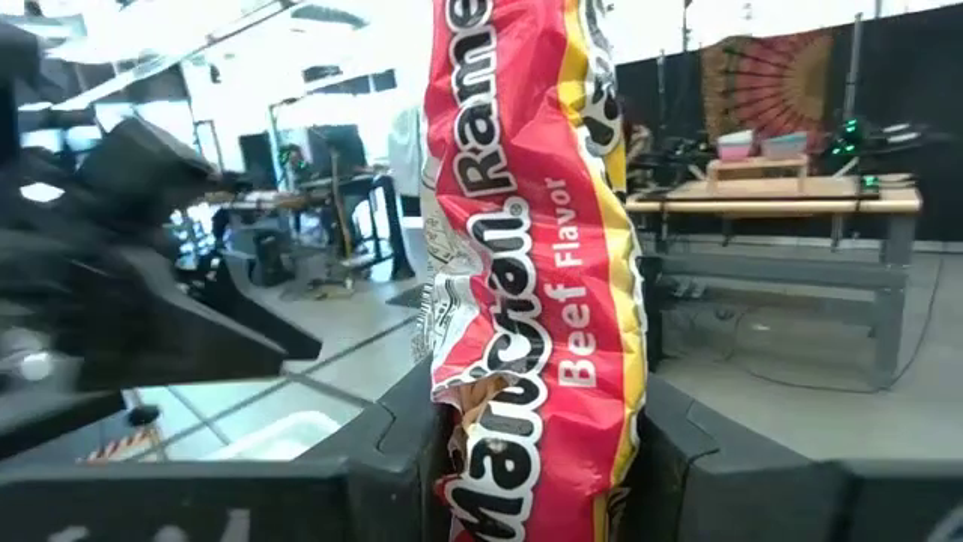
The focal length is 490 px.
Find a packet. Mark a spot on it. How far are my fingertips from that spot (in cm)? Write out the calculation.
Where the fingertips would meet: at (524, 356), depth ≈ 10.9 cm
Packet: at (533, 318), depth ≈ 7.4 cm
Forward = object depth - fingertip depth = 7.4 - 10.9 = -3.5 cm
Right of the fingertips ≈ -0.2 cm
Down from the fingertips ≈ -1.2 cm
Straight-line distance = sqrt(forward^2 + right^2 + down^2) = sqrt((-3.5)^2 + (-0.2)^2 + (-1.2)^2) = 3.7 cm
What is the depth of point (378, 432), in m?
0.065
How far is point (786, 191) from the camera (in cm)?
225.9
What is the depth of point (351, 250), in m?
4.828
